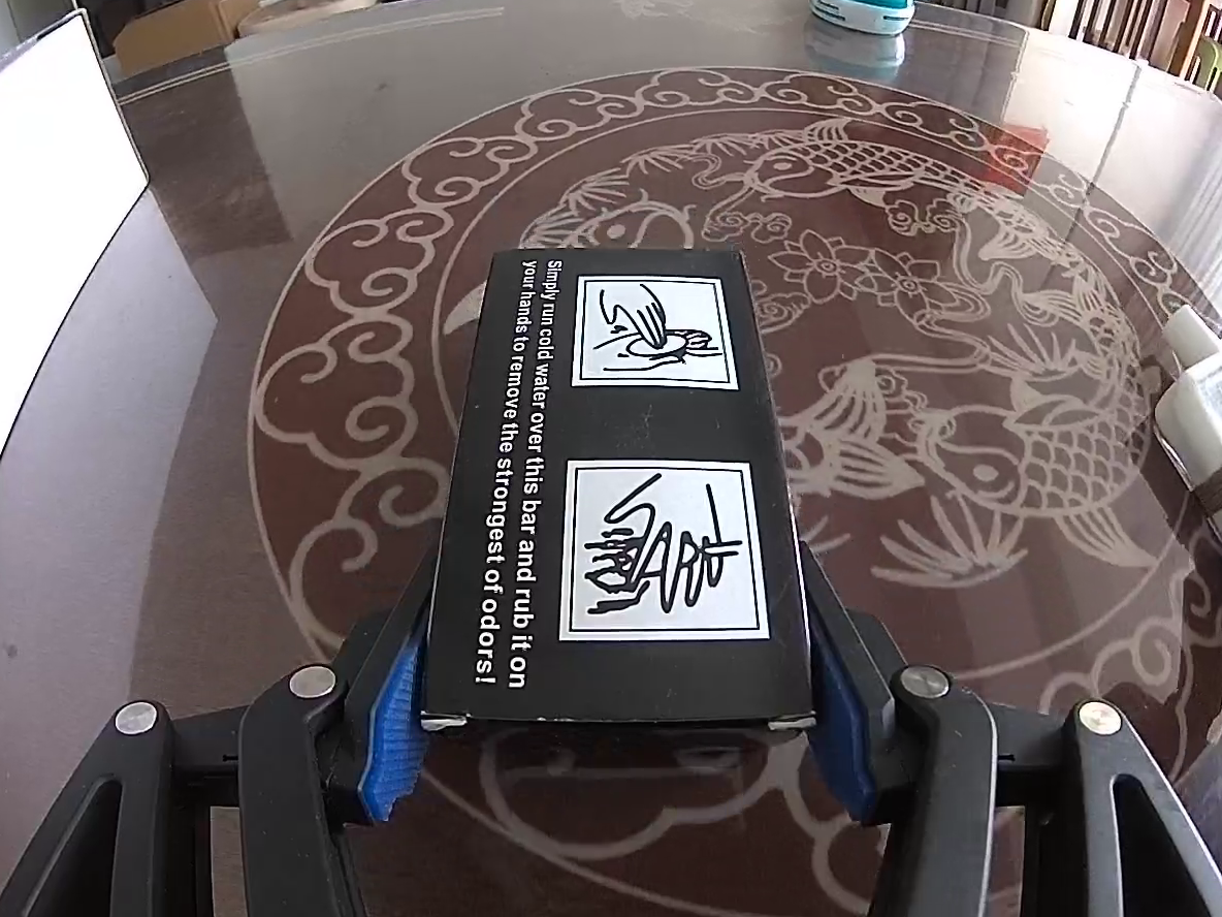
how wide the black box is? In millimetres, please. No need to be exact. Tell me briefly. The black box has a width of 56 millimetres.
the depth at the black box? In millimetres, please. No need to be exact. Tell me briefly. The range from the camera to the black box is 96 millimetres.
